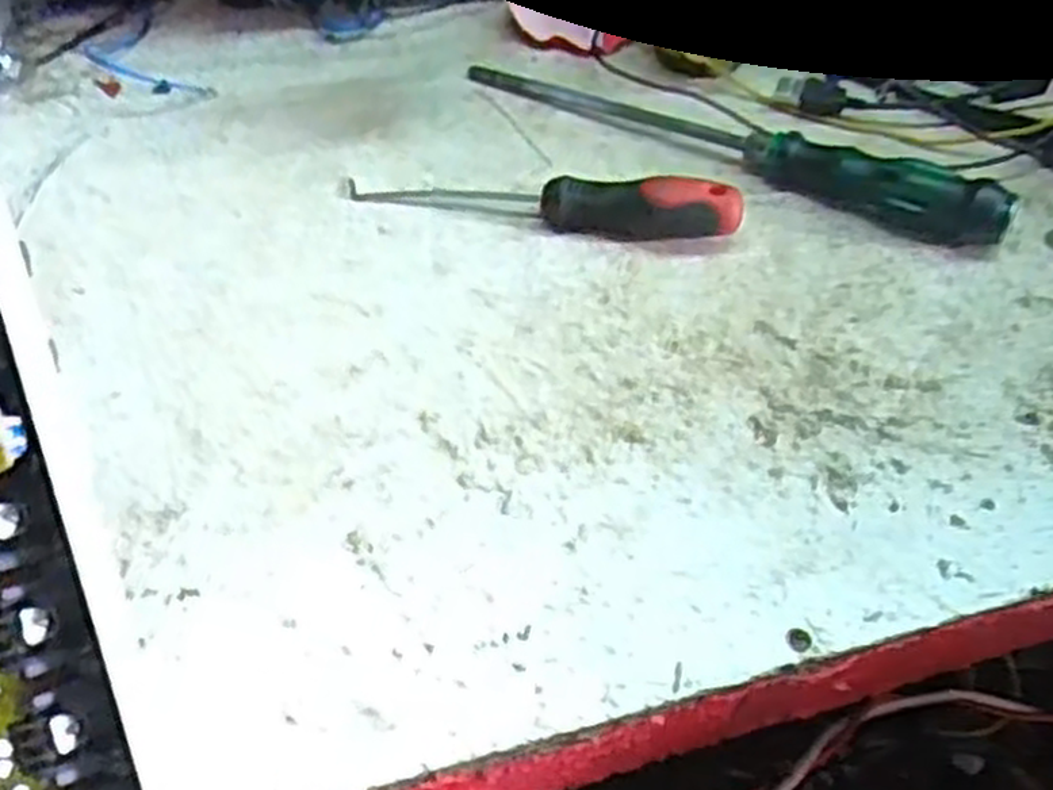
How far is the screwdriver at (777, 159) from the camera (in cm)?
46.0
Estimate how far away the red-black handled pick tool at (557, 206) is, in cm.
43.1
